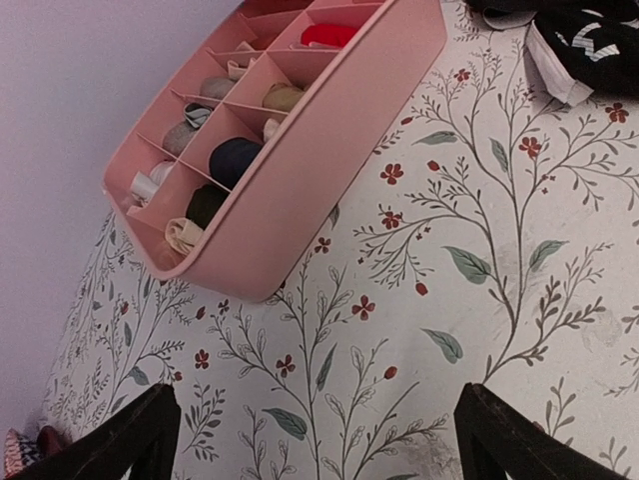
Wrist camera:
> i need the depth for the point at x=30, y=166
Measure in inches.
I'd estimate 13.6 in.
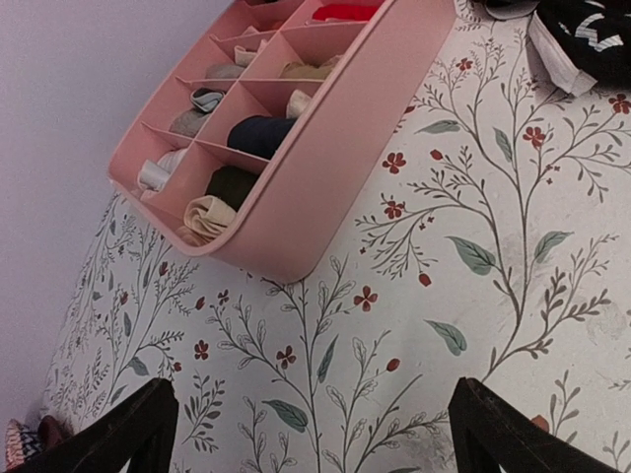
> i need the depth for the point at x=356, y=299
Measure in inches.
I'd estimate 7.6 in.
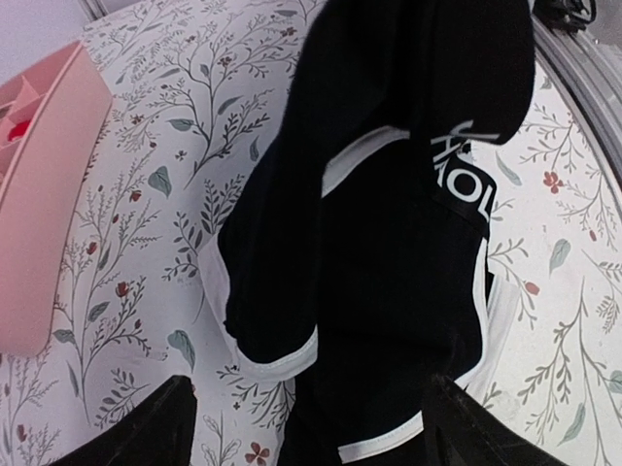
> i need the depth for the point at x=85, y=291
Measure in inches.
I'd estimate 8.3 in.
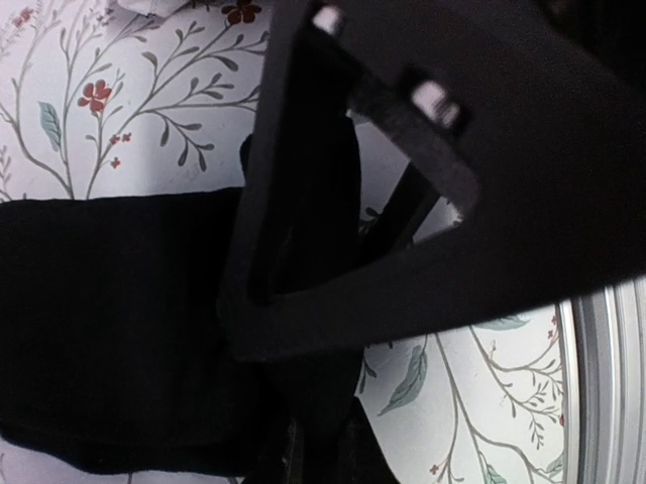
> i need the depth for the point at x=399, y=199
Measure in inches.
I'd estimate 3.8 in.
